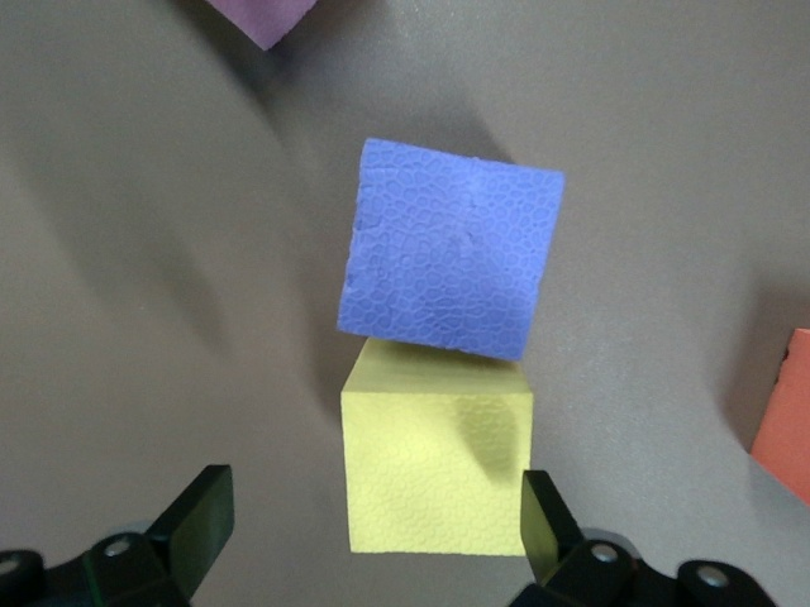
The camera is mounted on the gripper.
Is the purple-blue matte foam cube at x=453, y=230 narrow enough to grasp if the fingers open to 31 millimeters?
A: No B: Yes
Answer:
A
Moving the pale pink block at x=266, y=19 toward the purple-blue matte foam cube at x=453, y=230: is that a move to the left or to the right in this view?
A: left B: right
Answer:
B
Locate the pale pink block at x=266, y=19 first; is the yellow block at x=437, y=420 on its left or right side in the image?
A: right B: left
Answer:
A
